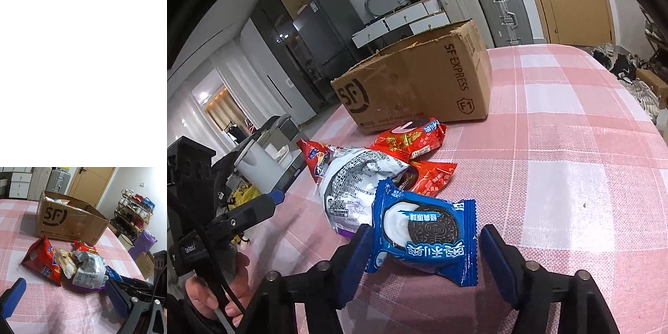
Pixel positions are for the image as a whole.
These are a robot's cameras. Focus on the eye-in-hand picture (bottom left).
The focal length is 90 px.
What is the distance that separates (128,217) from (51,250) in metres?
2.34

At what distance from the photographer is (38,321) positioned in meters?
0.13

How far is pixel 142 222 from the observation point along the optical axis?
1.74 m

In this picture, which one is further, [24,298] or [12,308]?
[24,298]

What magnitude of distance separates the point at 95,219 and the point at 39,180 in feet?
6.72

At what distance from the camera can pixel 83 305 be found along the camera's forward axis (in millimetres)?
202

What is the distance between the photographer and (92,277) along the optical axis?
0.620 feet

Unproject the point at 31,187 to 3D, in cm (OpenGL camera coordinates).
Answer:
(-106.0, 142.0, -151.8)

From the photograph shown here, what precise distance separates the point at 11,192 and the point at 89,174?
2266 mm

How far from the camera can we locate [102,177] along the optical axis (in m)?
2.44

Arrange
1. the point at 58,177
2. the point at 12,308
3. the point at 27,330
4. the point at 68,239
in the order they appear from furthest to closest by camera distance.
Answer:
1. the point at 58,177
2. the point at 68,239
3. the point at 27,330
4. the point at 12,308

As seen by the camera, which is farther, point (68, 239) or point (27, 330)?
point (68, 239)

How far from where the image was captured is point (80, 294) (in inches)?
8.65

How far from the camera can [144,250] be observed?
1.64 meters

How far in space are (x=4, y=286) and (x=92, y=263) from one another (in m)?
0.20

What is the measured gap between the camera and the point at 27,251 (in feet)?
0.75

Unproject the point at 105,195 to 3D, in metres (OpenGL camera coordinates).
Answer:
(0.872, 1.906, -2.913)
